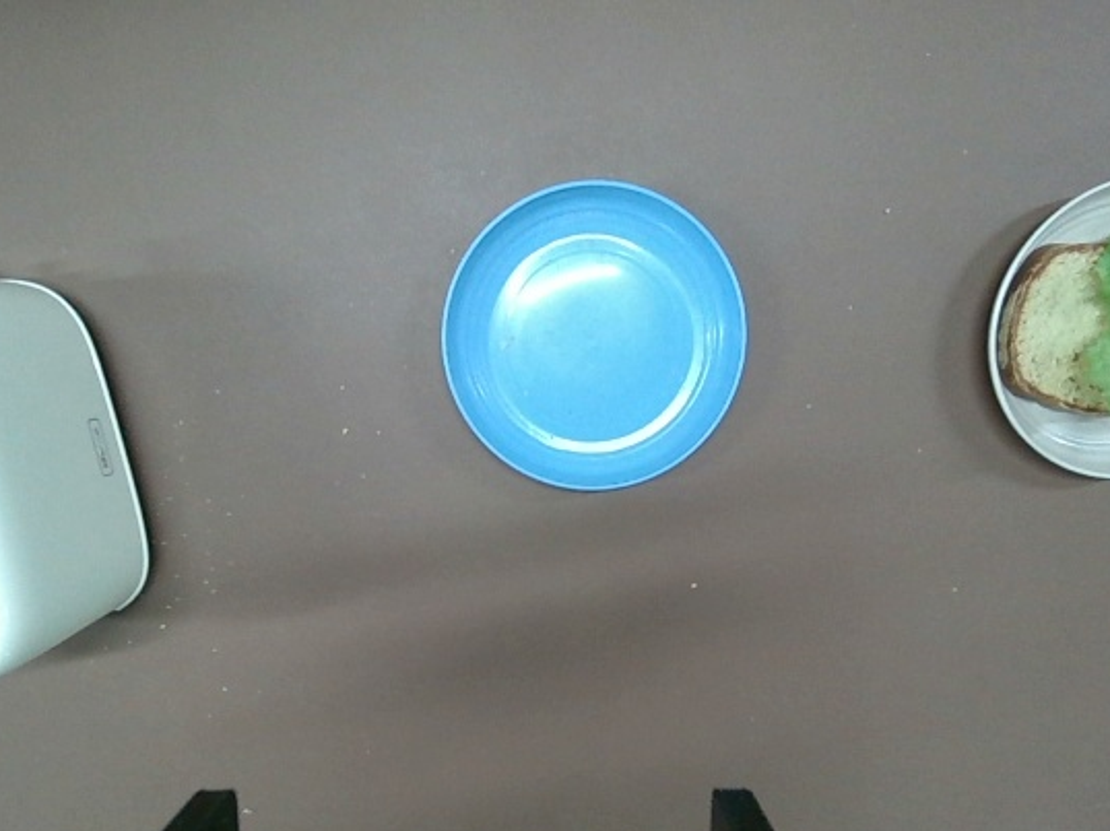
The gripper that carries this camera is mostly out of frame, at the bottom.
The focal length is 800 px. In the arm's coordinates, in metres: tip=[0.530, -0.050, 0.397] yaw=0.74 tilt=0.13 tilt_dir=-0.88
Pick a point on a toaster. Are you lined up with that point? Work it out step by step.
Toaster: at (7, 541)
Spot straight below the gripper: (516, 470)
Gap right in the image ≈ -0.264 m
Gap up in the image ≈ -0.008 m
Image right, in the arm's axes = (cos(yaw), sin(yaw)) = (cos(0.74), sin(0.74)) = (0.738, 0.674)
Image up, in the arm's axes = (-sin(yaw), cos(yaw)) = (-0.674, 0.738)
Move = gap right · image right + gap up · image up = -0.264 · (0.738, 0.674) + (-0.008) · (-0.674, 0.738) = (-0.189, -0.184) m
Goal = tip + move = (0.530, -0.050) + (-0.189, -0.184) = (0.341, -0.234) m
Length of the move = √((-0.189)² + (-0.184)²) = 0.264 m
Lined up (within 0.02 m)? 0.264 ≥ 0.02, so no
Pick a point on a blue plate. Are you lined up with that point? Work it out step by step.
Blue plate: at (593, 310)
Spot straight below the gripper: (516, 470)
Gap right in the image ≈ 0.053 m
Gap up in the image ≈ 0.104 m
Image right, in the arm's axes = (cos(yaw), sin(yaw)) = (cos(0.74), sin(0.74)) = (0.738, 0.674)
Image up, in the arm's axes = (-sin(yaw), cos(yaw)) = (-0.674, 0.738)
Move = gap right · image right + gap up · image up = 0.053 · (0.738, 0.674) + 0.104 · (-0.674, 0.738) = (-0.031, 0.112) m
Goal = tip + move = (0.530, -0.050) + (-0.031, 0.112) = (0.499, 0.062) m
Length of the move = √((-0.031)² + 0.112²) = 0.116 m
Lined up (within 0.02 m)? 0.116 ≥ 0.02, so no
